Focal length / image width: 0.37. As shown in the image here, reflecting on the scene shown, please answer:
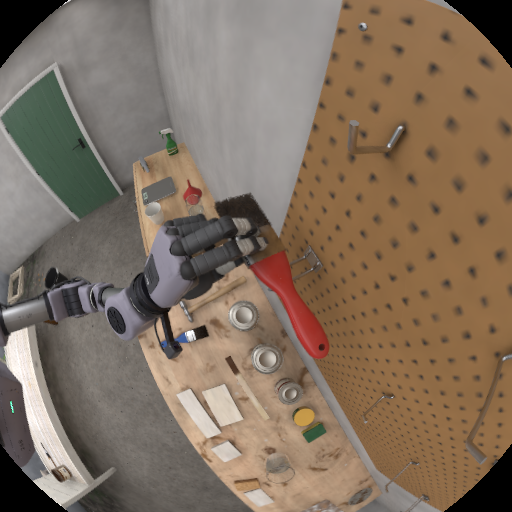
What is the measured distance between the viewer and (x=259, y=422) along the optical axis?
58.2 cm

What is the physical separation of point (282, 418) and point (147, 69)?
9.505 feet

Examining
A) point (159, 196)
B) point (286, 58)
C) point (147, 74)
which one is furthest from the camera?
point (147, 74)

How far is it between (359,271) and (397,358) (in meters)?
0.12

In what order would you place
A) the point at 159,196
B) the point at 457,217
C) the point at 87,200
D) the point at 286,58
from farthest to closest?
the point at 87,200 → the point at 159,196 → the point at 286,58 → the point at 457,217

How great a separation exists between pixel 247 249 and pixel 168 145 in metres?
1.36

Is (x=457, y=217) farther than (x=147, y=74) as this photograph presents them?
No

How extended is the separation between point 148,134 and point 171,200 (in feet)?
5.29

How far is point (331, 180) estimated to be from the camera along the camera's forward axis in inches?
6.69

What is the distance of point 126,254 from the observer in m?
1.79

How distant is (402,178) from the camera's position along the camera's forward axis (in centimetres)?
9.9

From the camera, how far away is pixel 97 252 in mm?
1772

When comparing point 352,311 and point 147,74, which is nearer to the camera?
point 352,311

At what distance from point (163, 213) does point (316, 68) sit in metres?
1.03

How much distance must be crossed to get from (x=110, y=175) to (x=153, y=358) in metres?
2.32

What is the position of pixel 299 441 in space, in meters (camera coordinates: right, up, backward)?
(0.190, -0.809, -0.538)

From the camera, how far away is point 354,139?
0.235ft

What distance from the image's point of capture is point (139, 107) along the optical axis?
1.39 m

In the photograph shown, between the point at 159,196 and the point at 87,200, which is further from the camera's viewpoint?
the point at 87,200

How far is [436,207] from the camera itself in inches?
3.25

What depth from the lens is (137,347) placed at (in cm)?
141.1

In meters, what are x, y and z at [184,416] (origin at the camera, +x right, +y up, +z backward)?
(-0.303, -0.681, -0.569)

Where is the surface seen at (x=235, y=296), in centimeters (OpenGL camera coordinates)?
(-8.8, -17.5, -80.9)
